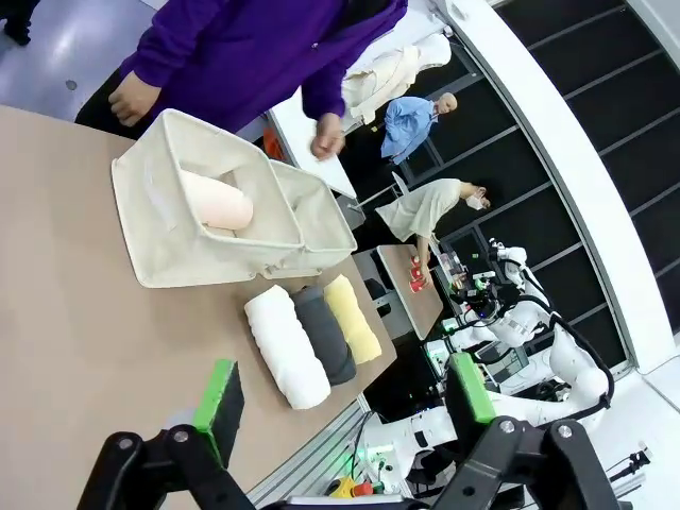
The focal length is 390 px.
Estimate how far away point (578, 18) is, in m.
3.431
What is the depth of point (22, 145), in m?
0.367
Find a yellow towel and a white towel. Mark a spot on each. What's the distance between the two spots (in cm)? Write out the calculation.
Yellow towel: at (338, 292), depth ≈ 92.0 cm
White towel: at (282, 339), depth ≈ 61.9 cm
Difference in the image plane ≈ 10.6 cm
Depth difference = 92.0 − 61.9 = 30.1 cm
Distance = √(difference in the image plane² + depth difference²) = √(10.6² + 30.1²) = 31.9 cm
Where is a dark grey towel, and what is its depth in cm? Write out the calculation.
Position in the image: (320, 323)
Edges: (303, 289), (346, 380)
Apparent size = √((346 − 303)² + (380 − 289)²) = 101 px
Real size ≈ 20.1 cm
Distance from the camera = focal length × real size ÷ apparent size = 390 × 20.1 ÷ 101 = 77.6 cm
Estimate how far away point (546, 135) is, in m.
3.685
